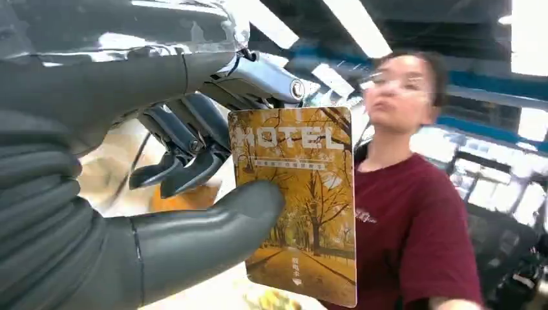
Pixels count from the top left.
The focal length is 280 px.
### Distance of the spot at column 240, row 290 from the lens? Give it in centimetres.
37.0

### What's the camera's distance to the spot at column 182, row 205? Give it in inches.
16.2

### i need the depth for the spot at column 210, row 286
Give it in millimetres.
357

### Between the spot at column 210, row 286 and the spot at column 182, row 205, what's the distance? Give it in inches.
4.9

